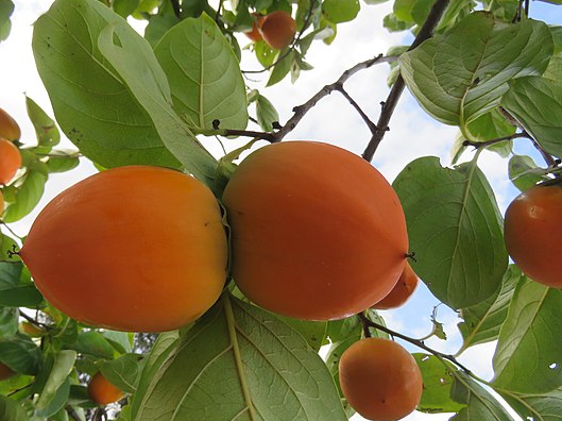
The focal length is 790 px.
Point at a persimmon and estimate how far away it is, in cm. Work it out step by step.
Position in the image: (130, 250)
Edges: (19, 254), (225, 246)
Apparent span = √((225 − 19)² + (254 − 246)²) = 206 px
Actual span ≈ 7.6 cm
Depth = focal length × actual span / apparent span = 790 × 7.6 / 206 = 29.1 cm
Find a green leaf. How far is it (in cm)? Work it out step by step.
Position in the image: (95, 87)
Edges: (52, 4), (133, 162)
Apparent span = √((133 − 52)² + (162 − 4)²) = 178 px
Actual span ≈ 7.9 cm
Depth = focal length × actual span / apparent span = 790 × 7.9 / 178 = 35.1 cm
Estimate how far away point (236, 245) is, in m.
0.31
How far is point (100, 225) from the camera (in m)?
0.28
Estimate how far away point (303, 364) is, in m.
0.34
